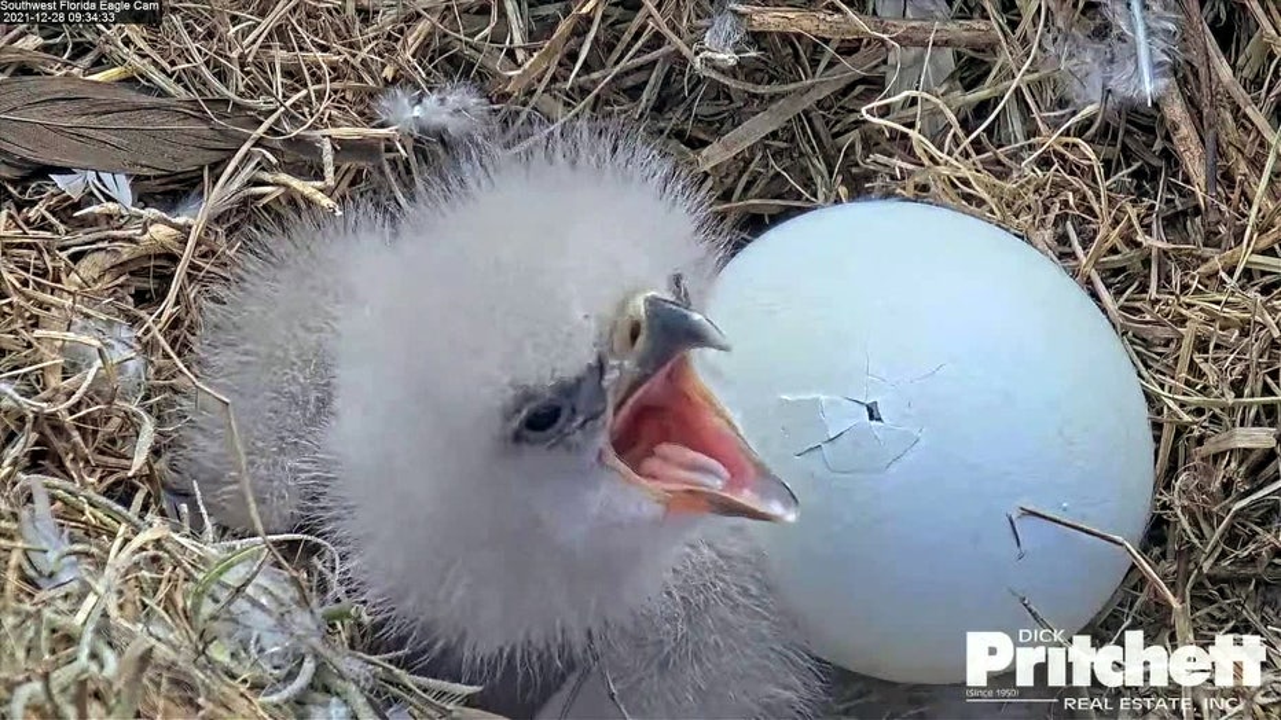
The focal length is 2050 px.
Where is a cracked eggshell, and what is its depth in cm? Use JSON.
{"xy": [928, 432], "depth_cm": 27.0}
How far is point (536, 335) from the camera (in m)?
0.247
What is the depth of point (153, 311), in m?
0.319
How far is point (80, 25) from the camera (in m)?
0.332
